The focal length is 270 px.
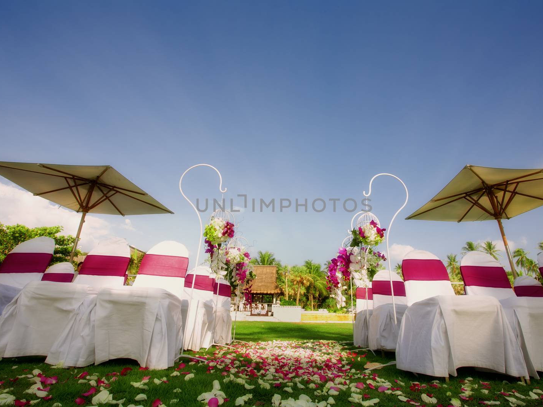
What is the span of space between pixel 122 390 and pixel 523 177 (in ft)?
24.0

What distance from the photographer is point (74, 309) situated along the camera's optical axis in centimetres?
362

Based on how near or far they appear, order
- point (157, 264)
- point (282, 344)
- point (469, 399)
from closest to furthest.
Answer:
point (469, 399) < point (157, 264) < point (282, 344)

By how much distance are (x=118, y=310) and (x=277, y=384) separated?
2132 mm

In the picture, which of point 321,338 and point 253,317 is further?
point 253,317

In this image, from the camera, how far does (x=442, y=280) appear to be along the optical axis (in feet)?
16.5

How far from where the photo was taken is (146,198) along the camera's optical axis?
6999mm

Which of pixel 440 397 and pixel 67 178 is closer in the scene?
pixel 440 397

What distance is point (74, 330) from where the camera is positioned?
11.1 feet

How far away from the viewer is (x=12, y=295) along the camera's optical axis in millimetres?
4024

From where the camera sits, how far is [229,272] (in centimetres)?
664

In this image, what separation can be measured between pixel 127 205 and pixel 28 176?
2074 millimetres

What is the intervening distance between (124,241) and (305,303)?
4009 centimetres

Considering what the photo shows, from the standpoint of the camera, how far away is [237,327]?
1379cm

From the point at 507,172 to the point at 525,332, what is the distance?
3.42 metres

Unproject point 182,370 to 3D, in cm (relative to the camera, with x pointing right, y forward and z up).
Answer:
(-108, 335, -205)

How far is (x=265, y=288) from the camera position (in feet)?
98.4

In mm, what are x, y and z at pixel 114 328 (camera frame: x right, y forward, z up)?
(-1923, 3403, -1553)

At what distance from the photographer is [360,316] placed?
688 centimetres

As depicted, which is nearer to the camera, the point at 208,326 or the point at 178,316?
the point at 178,316

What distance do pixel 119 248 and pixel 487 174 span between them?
7426 millimetres

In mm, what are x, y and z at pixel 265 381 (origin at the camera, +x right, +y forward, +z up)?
(-63, 2954, -1956)

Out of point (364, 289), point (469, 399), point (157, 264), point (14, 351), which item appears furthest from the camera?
point (364, 289)
